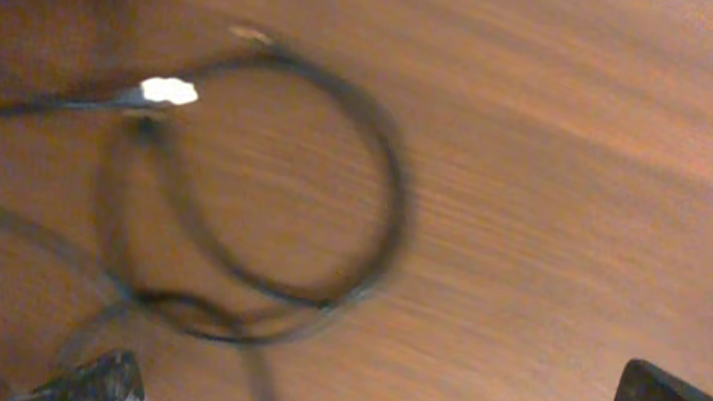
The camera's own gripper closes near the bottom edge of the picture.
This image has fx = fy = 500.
### teleop check: sideways distance from claw to the silvery-tipped plug located at (171, 90)?
15.2 cm left

### how far is the silvery-tipped plug located at (171, 90) in front of gripper along the direction its pointing
About 27.4 cm

